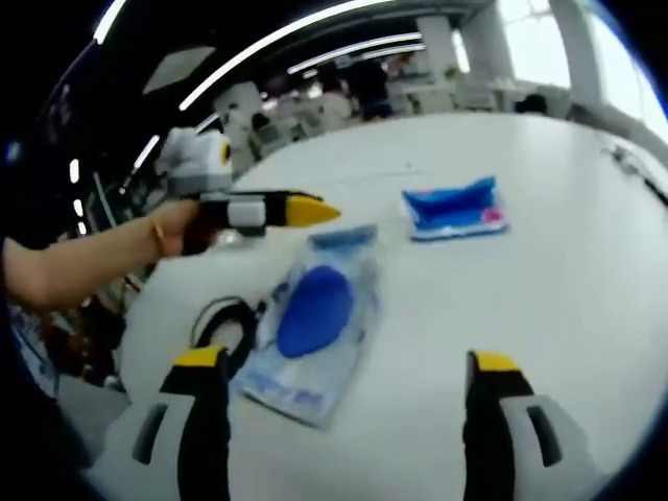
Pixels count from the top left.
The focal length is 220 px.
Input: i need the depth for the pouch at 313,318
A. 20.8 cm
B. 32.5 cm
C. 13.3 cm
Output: A
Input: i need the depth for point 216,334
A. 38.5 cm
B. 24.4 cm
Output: B
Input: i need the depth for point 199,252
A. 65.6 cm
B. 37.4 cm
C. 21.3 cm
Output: C
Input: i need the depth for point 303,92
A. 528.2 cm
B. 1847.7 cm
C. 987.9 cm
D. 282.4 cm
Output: D
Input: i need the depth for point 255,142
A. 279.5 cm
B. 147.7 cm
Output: A
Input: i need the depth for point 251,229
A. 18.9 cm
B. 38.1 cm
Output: A
